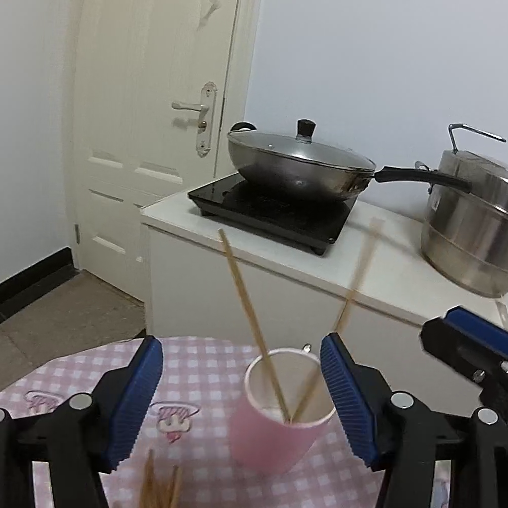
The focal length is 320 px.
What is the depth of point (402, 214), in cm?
82.4
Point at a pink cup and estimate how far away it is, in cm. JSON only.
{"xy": [280, 430], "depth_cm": 20.6}
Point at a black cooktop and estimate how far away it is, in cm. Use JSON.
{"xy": [275, 211], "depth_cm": 56.1}
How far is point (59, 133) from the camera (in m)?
1.293
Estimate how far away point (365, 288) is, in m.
0.452
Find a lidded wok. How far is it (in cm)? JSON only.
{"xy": [300, 165], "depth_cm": 51.3}
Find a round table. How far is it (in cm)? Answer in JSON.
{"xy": [46, 384], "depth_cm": 29.9}
